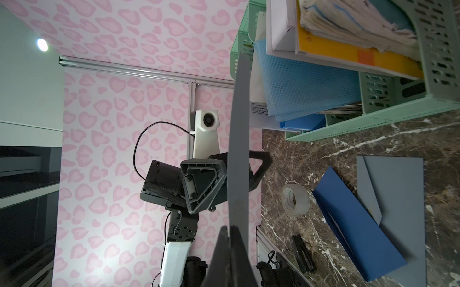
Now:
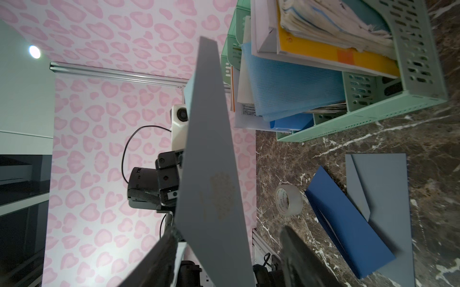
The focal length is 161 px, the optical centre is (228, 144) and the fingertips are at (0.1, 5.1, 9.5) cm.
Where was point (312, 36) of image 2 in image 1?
[332, 36]
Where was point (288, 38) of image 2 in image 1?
[307, 37]
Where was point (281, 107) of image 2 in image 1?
[294, 108]
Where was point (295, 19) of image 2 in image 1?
[316, 18]
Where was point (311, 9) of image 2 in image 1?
[333, 7]
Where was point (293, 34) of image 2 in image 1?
[312, 33]
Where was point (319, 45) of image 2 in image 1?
[339, 45]
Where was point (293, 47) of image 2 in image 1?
[312, 47]
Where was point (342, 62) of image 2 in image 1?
[361, 62]
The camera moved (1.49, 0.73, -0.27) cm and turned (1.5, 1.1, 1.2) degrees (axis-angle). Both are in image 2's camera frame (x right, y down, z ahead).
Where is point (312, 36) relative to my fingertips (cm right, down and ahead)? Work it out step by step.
In image 1: (332, 36)
Lens distortion: small
With the camera's turn undone = (332, 36) rotated by (-1.5, -1.1, -1.2) degrees = (324, 41)
Shift in x = 324 - 312 = 12 px
Pixels from centre = 324 - 228 = 96 px
Depth = (focal length · move right - pixels from centre · move ahead) / shift = (161 · 1.49 - 96 · (-0.27)) / 12 = (239.89 - (-25.92)) / 12 = 265.81 / 12 = 22.2 cm
Right of the camera ≈ 11.6 cm
Down from the camera ≈ -13.8 cm
From the fingertips = (right, down, depth) - fingertips = (11.6, -13.8, 22.2) - (0.1, 5.1, 9.5) = (11.5, -18.9, 12.7) cm
Would closing now pinch that exact spot? no
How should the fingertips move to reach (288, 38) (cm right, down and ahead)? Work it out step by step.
In image 1: (307, 37)
Lens distortion: small
With the camera's turn undone = (307, 37) rotated by (-1.5, -1.1, -1.2) degrees = (300, 42)
Shift in x = 300 - 288 = 12 px
Pixels from centre = 300 - 228 = 72 px
Depth = (focal length · move right - pixels from centre · move ahead) / shift = (161 · 1.49 - 72 · (-0.27)) / 12 = (239.89 - (-19.44)) / 12 = 259.33 / 12 = 21.6 cm
Right of the camera ≈ 8.1 cm
Down from the camera ≈ -13.3 cm
From the fingertips = (right, down, depth) - fingertips = (8.1, -13.3, 21.6) - (0.1, 5.1, 9.5) = (8.0, -18.4, 12.1) cm
Would closing now pinch that exact spot? no
